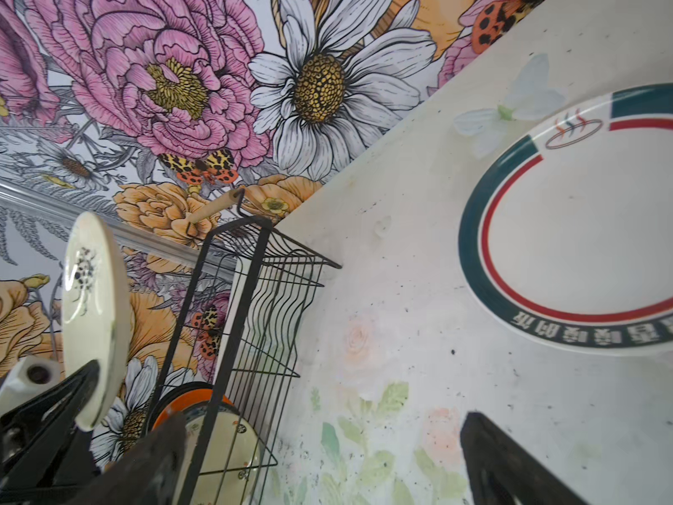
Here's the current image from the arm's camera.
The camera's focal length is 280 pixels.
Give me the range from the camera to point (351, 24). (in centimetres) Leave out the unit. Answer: 37.9
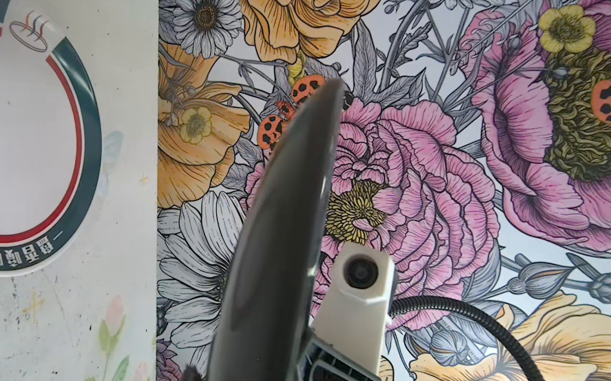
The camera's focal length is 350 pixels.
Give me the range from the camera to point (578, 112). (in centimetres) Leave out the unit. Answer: 56.4
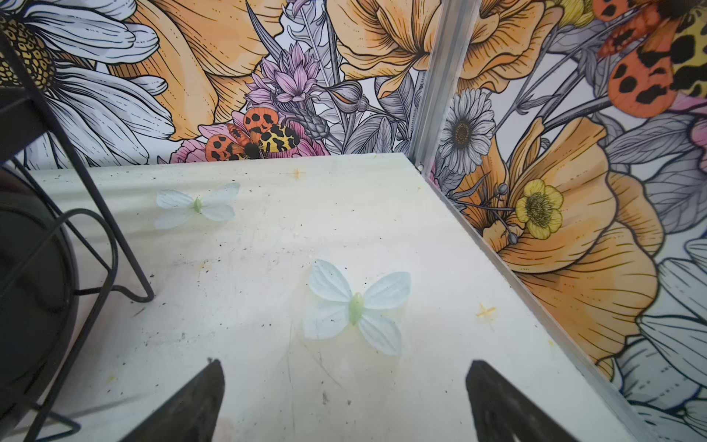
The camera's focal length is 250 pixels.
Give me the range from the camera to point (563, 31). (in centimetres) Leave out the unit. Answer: 24.8
